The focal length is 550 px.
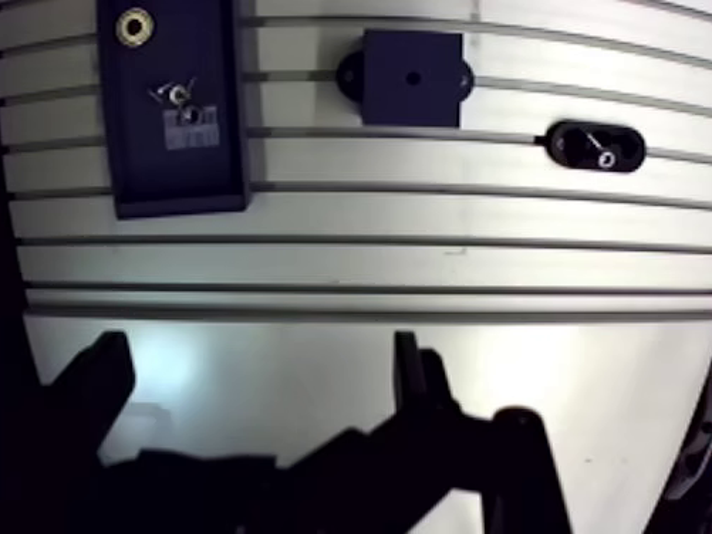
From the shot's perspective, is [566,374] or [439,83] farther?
[566,374]

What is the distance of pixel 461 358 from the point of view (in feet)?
1.775

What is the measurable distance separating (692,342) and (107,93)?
2.170 feet

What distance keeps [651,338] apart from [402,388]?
1.668 ft

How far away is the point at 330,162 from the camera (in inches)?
18.96

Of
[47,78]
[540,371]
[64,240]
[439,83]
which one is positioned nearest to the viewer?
[439,83]

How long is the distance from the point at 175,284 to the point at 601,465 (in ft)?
1.777

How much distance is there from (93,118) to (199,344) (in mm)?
248

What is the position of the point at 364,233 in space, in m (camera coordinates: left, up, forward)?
(-0.008, 0.031, 0.506)

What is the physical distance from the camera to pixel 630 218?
50.0 cm

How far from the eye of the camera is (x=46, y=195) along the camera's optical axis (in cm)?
49.1

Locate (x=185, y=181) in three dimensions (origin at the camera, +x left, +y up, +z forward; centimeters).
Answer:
(15.6, 7.9, 47.9)

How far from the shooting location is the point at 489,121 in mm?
468

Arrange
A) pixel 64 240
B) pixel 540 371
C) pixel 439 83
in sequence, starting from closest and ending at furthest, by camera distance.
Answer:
pixel 439 83
pixel 64 240
pixel 540 371

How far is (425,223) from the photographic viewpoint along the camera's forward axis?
1.648 feet

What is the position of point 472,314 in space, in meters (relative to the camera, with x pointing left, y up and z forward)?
(-0.116, -0.047, 0.534)

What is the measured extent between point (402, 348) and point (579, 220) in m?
0.411

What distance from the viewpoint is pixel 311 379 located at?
0.548 m

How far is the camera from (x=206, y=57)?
0.442 m

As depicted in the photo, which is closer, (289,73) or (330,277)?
(289,73)

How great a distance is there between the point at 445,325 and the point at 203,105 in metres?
0.307

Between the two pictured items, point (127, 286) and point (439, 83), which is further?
point (127, 286)

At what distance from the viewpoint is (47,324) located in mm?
520
